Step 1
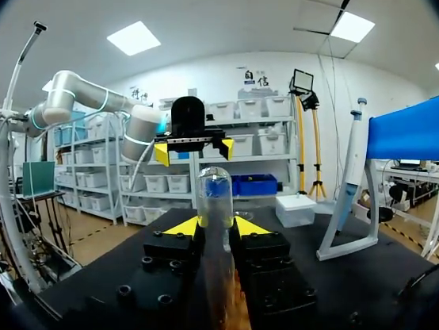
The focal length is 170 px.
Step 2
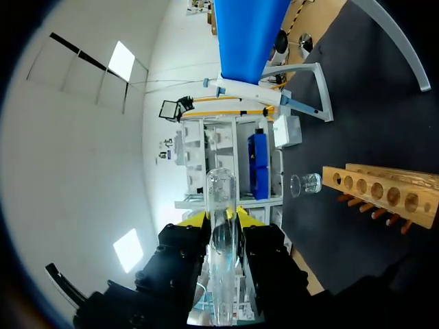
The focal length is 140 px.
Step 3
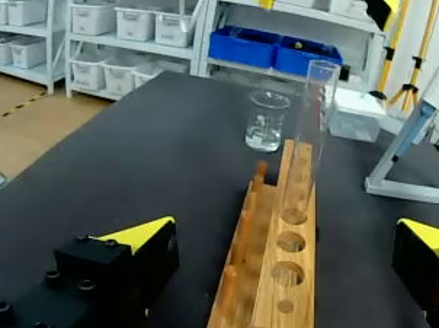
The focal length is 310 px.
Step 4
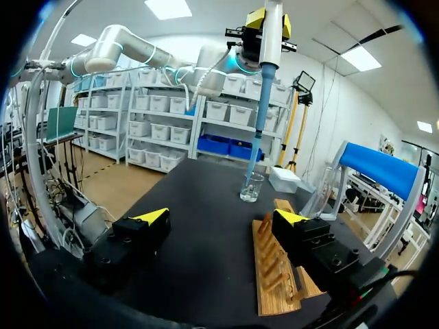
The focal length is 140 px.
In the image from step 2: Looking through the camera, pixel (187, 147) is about 1.89 metres away.
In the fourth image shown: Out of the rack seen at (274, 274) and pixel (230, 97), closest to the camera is the rack seen at (274, 274).
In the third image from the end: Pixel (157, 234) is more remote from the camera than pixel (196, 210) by 0.34 metres.
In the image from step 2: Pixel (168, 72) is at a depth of 2.37 metres.
